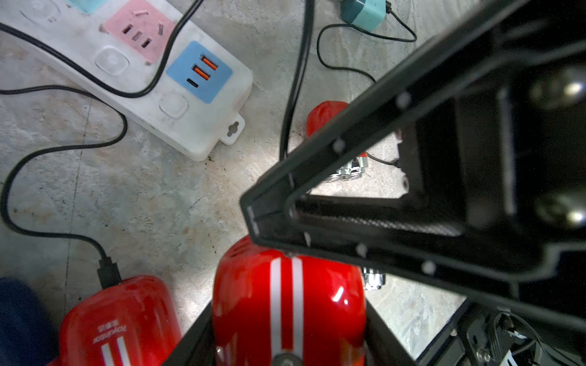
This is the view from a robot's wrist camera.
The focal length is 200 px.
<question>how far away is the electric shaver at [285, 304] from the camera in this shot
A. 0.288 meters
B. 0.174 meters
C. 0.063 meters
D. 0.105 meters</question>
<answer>C.</answer>
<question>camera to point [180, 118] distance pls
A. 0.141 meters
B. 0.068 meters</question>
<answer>A.</answer>
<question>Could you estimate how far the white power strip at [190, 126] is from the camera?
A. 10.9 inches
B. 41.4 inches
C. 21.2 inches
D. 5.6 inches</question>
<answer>D.</answer>
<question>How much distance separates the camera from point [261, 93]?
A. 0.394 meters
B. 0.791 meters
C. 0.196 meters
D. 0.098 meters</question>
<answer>C.</answer>
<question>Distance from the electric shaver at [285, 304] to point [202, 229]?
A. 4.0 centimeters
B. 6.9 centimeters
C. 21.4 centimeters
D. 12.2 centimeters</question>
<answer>D.</answer>
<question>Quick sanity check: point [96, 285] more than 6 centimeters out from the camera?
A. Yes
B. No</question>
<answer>A.</answer>
